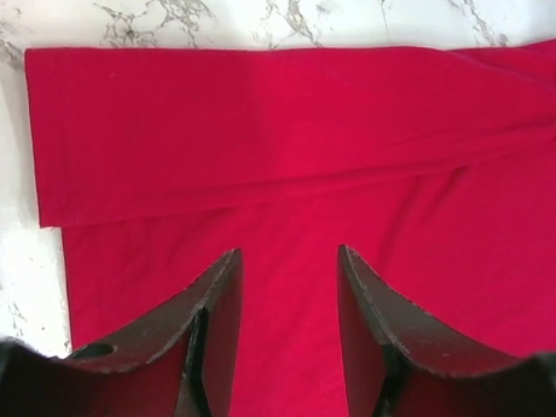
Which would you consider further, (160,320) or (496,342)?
(496,342)

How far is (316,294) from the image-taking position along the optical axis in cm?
34.0

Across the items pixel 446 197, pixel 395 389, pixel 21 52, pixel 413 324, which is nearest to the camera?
pixel 395 389

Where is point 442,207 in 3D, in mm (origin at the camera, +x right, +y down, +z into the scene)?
(132, -1, 374)

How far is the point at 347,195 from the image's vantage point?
344 millimetres

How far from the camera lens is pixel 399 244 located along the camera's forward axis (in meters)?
0.362

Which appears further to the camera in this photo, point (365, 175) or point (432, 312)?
point (432, 312)

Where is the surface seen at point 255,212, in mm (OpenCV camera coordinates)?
(-15, 2, 319)

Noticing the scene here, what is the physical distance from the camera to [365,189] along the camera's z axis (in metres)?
0.348

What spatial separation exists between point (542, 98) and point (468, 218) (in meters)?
0.126

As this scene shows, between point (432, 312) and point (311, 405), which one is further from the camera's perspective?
point (432, 312)

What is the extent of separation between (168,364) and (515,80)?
0.404 metres

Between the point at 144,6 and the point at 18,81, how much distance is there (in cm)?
8.5

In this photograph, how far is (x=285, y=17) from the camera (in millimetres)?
319

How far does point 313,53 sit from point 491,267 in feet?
0.765

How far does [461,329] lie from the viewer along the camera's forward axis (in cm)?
38.8

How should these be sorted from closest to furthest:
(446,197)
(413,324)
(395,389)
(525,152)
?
(395,389), (413,324), (446,197), (525,152)

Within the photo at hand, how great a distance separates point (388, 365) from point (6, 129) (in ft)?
0.873

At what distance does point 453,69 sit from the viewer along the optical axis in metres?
0.365

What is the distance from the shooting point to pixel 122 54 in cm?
27.9

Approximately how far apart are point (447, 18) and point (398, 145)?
0.371ft

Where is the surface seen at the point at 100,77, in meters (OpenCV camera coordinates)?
(-0.102, -0.076, 0.275)

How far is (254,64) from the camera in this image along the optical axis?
0.310 metres
